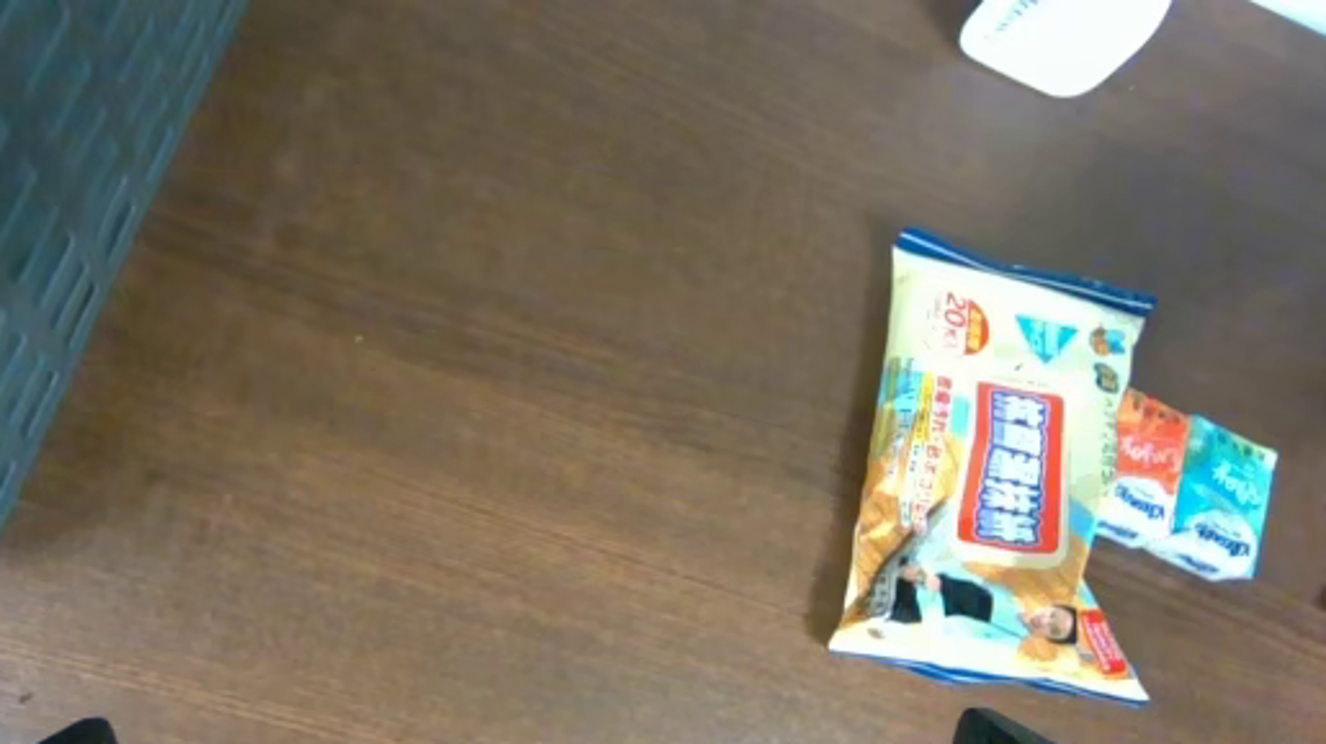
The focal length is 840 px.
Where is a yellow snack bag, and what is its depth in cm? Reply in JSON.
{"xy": [971, 608], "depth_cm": 38.1}
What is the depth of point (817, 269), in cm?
43.9
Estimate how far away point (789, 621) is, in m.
0.397
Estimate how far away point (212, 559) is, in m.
0.350
